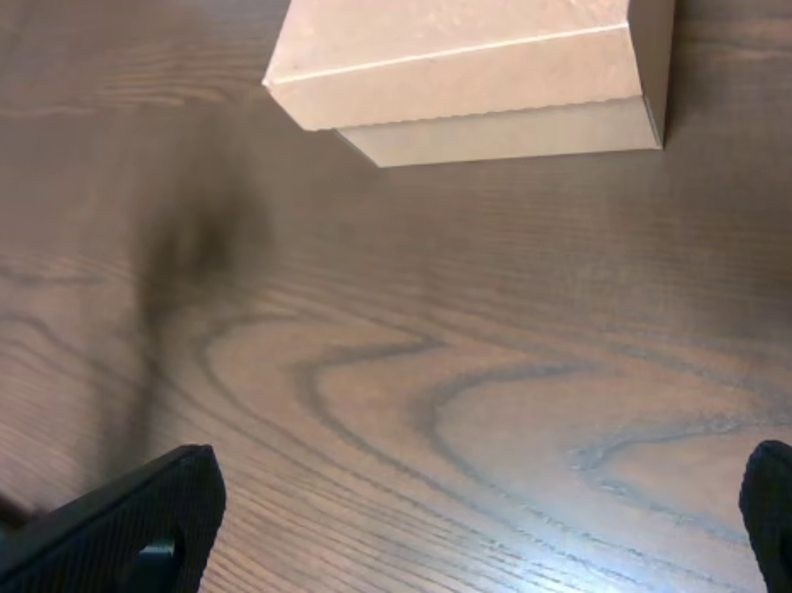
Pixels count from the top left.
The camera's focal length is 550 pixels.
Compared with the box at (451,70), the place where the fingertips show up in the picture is lower.
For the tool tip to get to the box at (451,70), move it 1 inch left, 2 inches up and 8 inches forward.
